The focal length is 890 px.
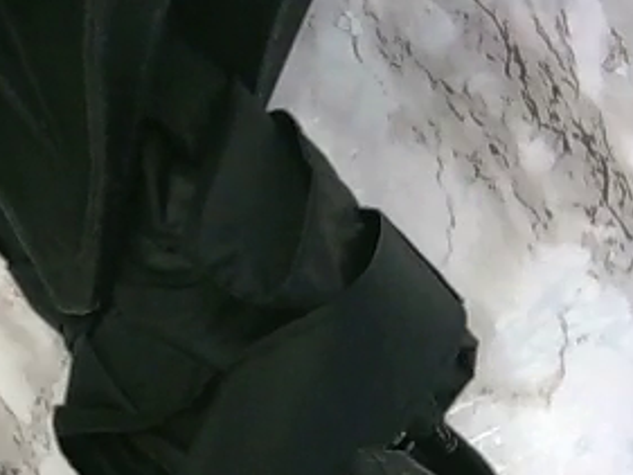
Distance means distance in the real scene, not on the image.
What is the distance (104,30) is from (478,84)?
12.2cm

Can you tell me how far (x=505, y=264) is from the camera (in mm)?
237

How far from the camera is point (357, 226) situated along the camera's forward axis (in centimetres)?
18.9

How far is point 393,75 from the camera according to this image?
0.793 feet

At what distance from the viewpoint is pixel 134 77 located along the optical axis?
0.160 metres

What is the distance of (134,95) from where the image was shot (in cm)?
16.3

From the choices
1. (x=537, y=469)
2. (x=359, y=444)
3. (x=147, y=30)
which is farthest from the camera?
(x=537, y=469)

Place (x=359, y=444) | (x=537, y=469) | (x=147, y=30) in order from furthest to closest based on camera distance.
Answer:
(x=537, y=469) > (x=359, y=444) > (x=147, y=30)

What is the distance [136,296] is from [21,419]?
73 millimetres

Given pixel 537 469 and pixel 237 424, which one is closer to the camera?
pixel 237 424

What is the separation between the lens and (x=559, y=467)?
231 millimetres

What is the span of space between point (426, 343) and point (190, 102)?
2.73 inches

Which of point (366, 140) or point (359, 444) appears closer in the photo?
point (359, 444)

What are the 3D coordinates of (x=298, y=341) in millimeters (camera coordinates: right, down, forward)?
(-3, 19, 163)

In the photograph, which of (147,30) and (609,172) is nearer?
(147,30)

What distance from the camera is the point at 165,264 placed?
6.95 inches

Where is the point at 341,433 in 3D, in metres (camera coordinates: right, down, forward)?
(0.005, 0.040, 0.177)

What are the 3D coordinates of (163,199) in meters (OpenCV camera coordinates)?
(-0.031, -0.008, 0.179)

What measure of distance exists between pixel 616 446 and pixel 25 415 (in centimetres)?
15.5

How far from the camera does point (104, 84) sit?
15.4 cm

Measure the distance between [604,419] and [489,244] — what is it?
0.054m

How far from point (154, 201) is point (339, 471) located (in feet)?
0.219

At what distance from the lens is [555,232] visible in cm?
23.8
